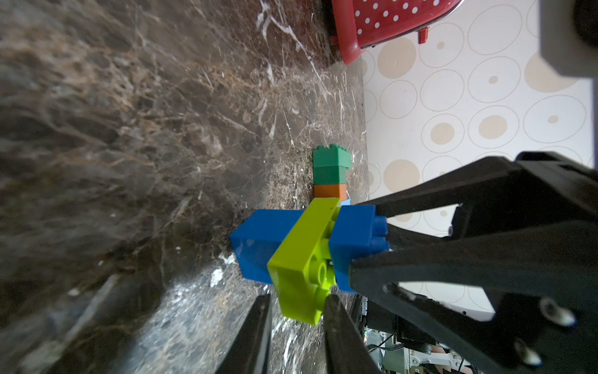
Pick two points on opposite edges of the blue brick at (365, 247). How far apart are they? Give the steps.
True span: about 2.7 cm
Edge pixels: (330, 250), (388, 246)
Span in pixels = sqrt((388 - 330)^2 + (250 - 246)^2) = 58 px
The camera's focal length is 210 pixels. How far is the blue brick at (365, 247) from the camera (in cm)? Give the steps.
Distance from the camera = focal length * true span / span in pixels = 210 * 2.7 / 58 = 9.8 cm
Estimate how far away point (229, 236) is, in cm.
12.7
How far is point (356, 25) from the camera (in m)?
0.30
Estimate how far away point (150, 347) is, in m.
0.09
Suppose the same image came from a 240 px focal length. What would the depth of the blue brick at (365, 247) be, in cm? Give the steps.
Distance from the camera = focal length * true span / span in pixels = 240 * 2.7 / 58 = 11.2 cm
